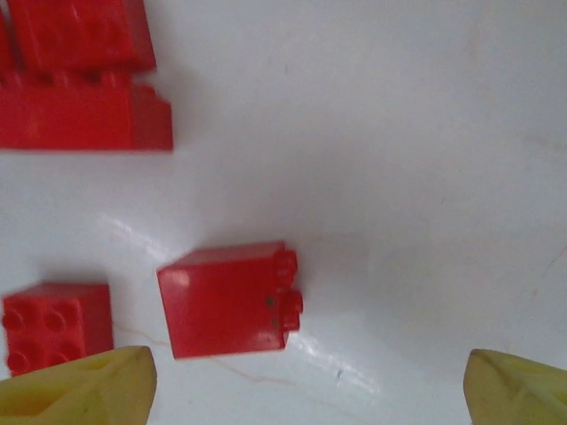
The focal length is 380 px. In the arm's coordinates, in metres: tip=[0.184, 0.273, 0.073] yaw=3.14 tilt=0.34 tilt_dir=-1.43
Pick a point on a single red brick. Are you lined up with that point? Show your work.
Single red brick: at (230, 298)
Where the gripper would land: (318, 297)
Offset right in the image ≈ -0.027 m
Offset up in the image ≈ 0.009 m
Image right, in the arm's axes = (cos(yaw), sin(yaw)) = (cos(3.14), sin(3.14)) = (-1.000, 0.002)
Image up, in the arm's axes = (-sin(yaw), cos(yaw)) = (-0.002, -1.000)
Move = offset right × image right + offset up × image up = -0.027 × (-1.000, 0.002) + 0.009 × (-0.002, -1.000) = (0.027, -0.009) m
Target = tip + move = (0.184, 0.273) + (0.027, -0.009) = (0.211, 0.264) m
Distance to move = √(0.027² + (-0.009)²) = 0.028 m
Lined up (within 0.02 m)? 0.028 ≥ 0.02, so no
